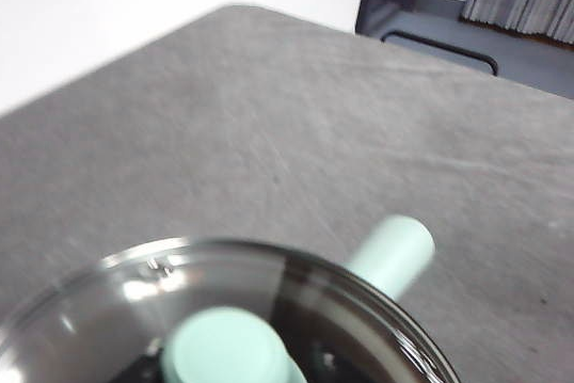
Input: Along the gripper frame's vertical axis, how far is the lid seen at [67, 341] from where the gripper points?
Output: It's 0.025 m down.
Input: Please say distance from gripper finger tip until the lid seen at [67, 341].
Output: Around 0.084 m, I'd say.
